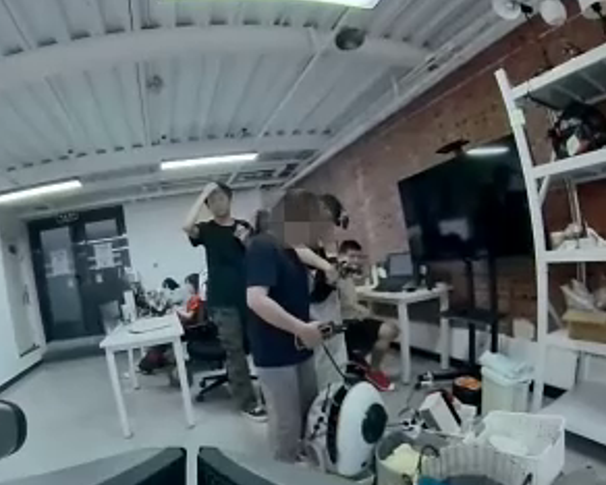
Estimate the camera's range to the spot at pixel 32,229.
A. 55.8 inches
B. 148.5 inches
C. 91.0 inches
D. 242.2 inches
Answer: B
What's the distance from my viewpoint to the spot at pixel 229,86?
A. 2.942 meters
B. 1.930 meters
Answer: A
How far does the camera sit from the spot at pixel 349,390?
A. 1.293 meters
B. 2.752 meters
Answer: A
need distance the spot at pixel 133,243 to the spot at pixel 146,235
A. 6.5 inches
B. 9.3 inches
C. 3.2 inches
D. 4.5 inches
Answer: B
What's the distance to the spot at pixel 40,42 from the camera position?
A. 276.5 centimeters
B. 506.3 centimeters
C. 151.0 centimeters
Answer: C
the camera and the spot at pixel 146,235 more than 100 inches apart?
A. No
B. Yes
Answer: B
